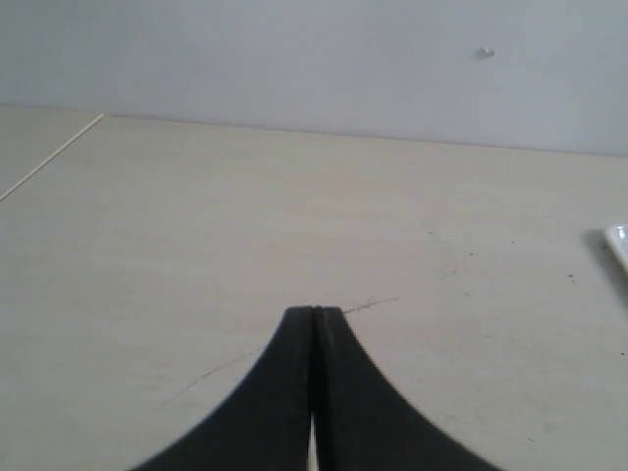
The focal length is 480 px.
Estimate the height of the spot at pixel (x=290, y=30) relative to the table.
5.4 inches

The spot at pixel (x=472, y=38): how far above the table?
5.6 inches

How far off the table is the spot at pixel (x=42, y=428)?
0.0 inches

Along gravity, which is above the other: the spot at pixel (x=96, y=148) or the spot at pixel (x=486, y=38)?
the spot at pixel (x=486, y=38)

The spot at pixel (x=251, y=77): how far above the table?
2.9 inches

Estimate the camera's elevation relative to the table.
10.7 inches

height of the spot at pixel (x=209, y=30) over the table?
5.2 inches

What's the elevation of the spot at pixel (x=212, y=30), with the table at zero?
5.2 inches

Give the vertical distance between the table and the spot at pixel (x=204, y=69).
3.1 inches

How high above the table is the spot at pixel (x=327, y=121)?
0.7 inches

